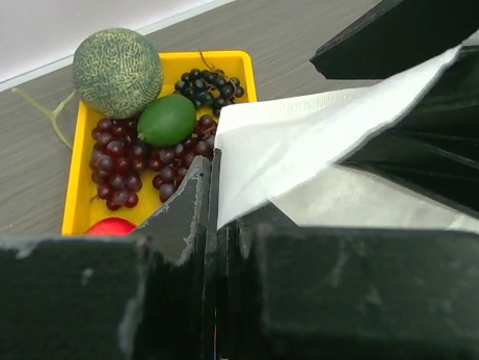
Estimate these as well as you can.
When you look at this picture and think about how far things are from the camera, which would you say is nearer, the paper @ x=322, y=136 or the melon? Tell me briefly.

Of the paper @ x=322, y=136 and the melon, nearest the camera position is the paper.

Estimate the camera's range to the yellow tray. I need it in mm. Roughly is fine. Tell me briefly.

The yellow tray has a depth from the camera of 509 mm.

how wide the melon is, in mm? Roughly is fine. Tell me briefly.

For the melon, the width is 112 mm.

